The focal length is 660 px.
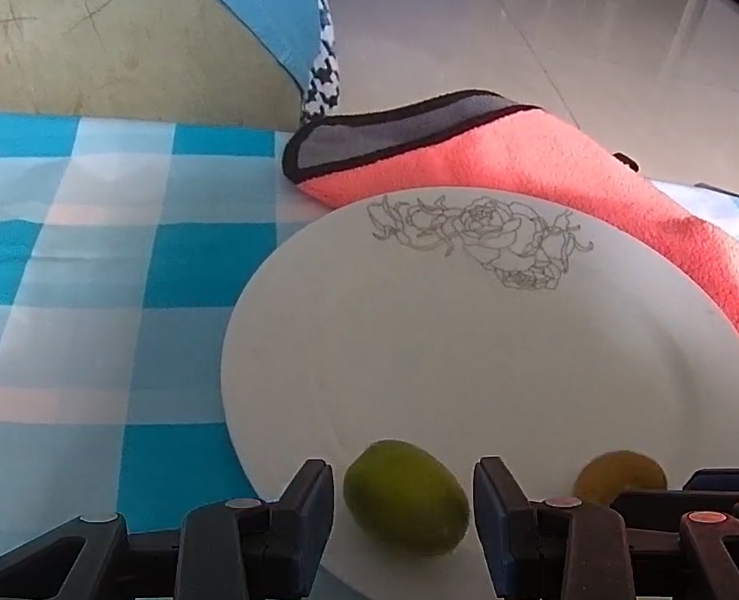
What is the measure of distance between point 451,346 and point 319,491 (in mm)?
130

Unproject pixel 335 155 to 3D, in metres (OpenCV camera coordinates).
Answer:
(-0.018, -0.074, 0.332)

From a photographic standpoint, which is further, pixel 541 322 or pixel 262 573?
pixel 541 322

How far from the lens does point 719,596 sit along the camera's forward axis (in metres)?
0.07

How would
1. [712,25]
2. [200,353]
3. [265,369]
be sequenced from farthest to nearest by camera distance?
[712,25] → [200,353] → [265,369]

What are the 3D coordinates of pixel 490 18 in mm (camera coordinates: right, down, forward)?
(288, -692, 1500)

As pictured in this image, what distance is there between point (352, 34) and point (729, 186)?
2.681 feet

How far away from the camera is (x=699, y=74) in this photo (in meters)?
1.52

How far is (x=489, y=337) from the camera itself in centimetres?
25.2

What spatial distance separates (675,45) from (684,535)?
76.44 inches

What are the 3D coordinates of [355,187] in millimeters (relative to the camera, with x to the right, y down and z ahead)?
(-7, -53, 312)

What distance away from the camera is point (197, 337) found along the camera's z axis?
9.72 inches

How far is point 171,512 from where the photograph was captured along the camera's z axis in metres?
0.19

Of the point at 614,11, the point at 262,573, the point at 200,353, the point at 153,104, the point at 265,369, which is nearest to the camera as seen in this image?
the point at 262,573

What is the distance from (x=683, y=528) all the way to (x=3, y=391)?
0.724 ft

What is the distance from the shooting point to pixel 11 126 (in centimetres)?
32.8

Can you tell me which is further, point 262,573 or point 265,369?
point 265,369

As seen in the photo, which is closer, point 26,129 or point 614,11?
point 26,129

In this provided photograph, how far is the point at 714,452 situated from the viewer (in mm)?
209

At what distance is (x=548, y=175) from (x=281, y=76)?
15.9 cm

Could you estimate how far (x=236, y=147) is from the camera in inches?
13.59

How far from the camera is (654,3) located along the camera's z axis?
1964mm

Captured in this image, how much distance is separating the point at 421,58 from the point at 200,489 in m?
1.20
